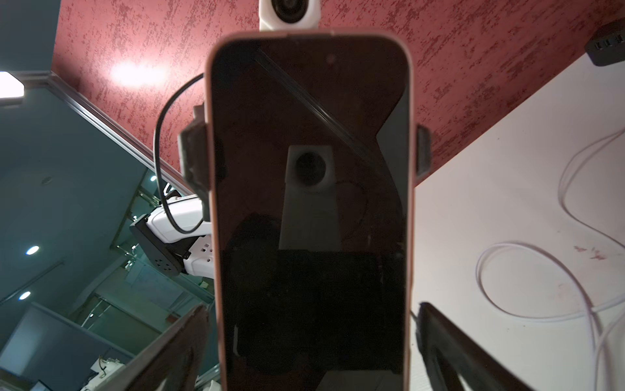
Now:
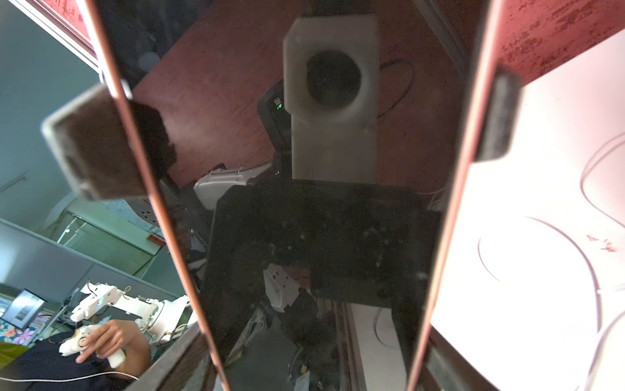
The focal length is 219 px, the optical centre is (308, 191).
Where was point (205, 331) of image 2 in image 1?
moved
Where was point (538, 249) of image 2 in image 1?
[535, 271]
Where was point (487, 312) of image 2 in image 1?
[496, 349]
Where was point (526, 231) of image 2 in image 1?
[520, 255]
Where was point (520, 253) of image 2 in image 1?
[518, 279]
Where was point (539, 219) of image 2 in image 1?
[530, 241]
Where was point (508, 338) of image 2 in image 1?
[523, 377]
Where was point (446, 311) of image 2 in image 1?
hidden
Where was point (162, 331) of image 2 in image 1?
out of view
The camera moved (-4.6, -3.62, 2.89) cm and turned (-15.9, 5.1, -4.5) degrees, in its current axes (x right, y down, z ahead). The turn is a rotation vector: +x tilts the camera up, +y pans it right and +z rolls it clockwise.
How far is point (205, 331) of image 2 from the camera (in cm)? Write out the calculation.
Same point in image 1: it moved, so can't triangulate
Depth ≈ 7.4 cm
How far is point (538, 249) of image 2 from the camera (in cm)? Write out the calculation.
Same point in image 1: (535, 271)
Lens distortion: small
Corrected for the turn = (535, 271) rotated by (15.9, -5.1, 4.5) degrees = (482, 218)
Shift in x = 482 − 538 = -56 px
Pixels from centre = 482 − 308 = 174 px
Depth = (focal length × move right − pixels from centre × move ahead) / shift = (219 × (-4.6) − 174 × 2.89) / (-56) = (-1007.4 − 502.86) / (-56) = -1510.26 / (-56) = 27.0 cm
